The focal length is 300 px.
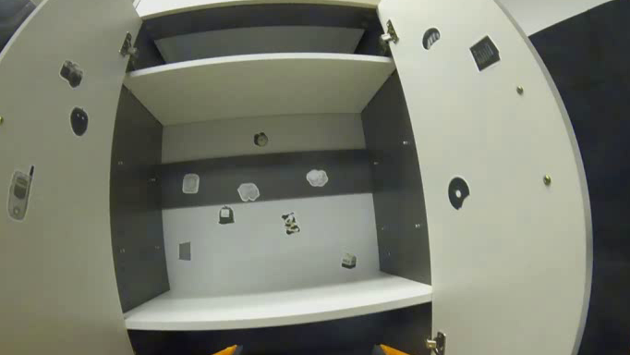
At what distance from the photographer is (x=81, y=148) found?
0.894 feet

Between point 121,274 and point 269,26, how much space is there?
58.8cm

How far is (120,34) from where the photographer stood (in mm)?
346

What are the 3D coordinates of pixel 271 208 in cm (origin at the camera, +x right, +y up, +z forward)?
(-9.5, -7.5, 62.8)

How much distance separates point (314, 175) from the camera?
0.663 m

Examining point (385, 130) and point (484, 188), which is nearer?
point (484, 188)

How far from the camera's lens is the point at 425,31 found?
35.1 centimetres

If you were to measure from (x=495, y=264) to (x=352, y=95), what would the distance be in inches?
18.88

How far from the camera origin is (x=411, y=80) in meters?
0.413

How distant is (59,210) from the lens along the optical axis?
0.218 m

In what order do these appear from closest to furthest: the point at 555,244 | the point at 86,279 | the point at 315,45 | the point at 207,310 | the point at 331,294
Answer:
the point at 555,244
the point at 86,279
the point at 207,310
the point at 331,294
the point at 315,45

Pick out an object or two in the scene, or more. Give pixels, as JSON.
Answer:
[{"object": "cabinet", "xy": [272, 304]}]

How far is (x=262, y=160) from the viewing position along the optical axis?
651 millimetres

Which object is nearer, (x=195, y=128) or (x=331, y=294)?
(x=331, y=294)

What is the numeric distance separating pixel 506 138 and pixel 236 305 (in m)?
0.442

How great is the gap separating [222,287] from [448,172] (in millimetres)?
512

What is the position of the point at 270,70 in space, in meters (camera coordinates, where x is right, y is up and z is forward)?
(-0.076, 0.216, 0.487)

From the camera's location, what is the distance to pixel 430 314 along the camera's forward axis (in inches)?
14.80
